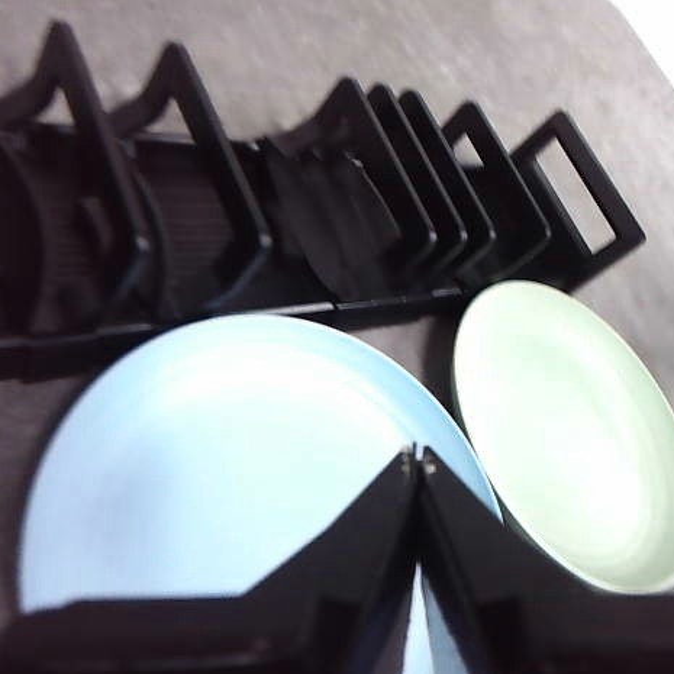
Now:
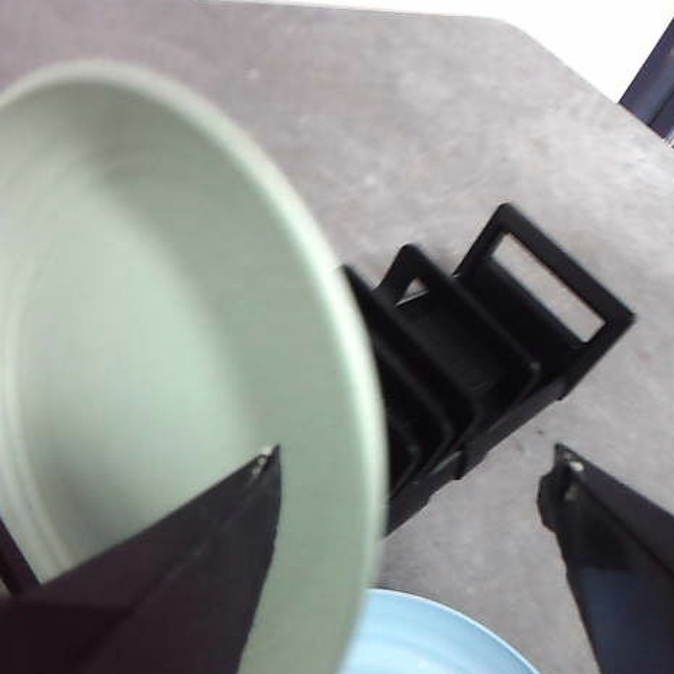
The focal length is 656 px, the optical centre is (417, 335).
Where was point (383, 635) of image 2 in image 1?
[357, 392]
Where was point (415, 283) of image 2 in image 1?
[464, 142]
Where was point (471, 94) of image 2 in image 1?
[555, 40]
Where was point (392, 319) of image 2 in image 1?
[440, 146]
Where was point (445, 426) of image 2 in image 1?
[461, 235]
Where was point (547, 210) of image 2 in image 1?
hidden
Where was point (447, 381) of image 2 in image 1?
[472, 207]
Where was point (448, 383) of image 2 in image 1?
[473, 209]
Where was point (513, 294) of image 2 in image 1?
[543, 195]
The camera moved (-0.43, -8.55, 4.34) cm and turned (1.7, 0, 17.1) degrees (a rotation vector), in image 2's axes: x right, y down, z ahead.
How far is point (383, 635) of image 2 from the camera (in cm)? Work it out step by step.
In image 1: (357, 392)
Lens distortion: small
With the camera's turn undone = (357, 392) rotated by (-1.7, 0, -17.1) degrees = (379, 427)
Shift in y = 427 − 635 = -208 px
Pixels from centre = 427 − 335 = 92 px
Depth = (focal length × move down − pixels from centre × move ahead) ÷ shift = (656 × (-8.55) − 92 × 4.34) ÷ (-208) = (-5608.8 − 399.28) ÷ (-208) = -6008.08 ÷ (-208) = 28.9 cm
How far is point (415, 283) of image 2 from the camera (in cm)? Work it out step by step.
In image 1: (464, 142)
Lens distortion: small
With the camera's turn undone = (464, 142) rotated by (-1.7, 0, -17.1) degrees = (408, 157)
Shift in y = 157 − 283 = -126 px
Pixels from centre = 157 − 335 = -178 px
Depth = (focal length × move down − pixels from centre × move ahead) ÷ shift = (656 × (-8.55) − (-178) × 4.34) ÷ (-126) = (-5608.8 − (-772.52)) ÷ (-126) = -4836.28 ÷ (-126) = 38.4 cm
